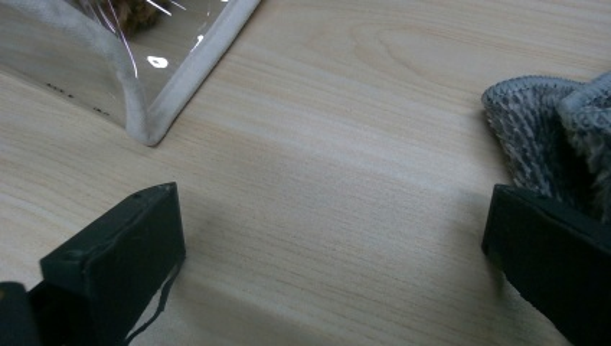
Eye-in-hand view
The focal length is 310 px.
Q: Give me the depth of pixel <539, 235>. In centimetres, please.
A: ~6.7 centimetres
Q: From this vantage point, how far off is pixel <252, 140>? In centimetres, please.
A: ~11.6 centimetres
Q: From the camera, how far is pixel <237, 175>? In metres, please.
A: ~0.110 metres
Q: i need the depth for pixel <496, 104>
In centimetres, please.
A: ~10.7 centimetres
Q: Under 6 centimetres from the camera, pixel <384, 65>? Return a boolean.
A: false
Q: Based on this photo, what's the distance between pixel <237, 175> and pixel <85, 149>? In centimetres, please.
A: ~5.8 centimetres
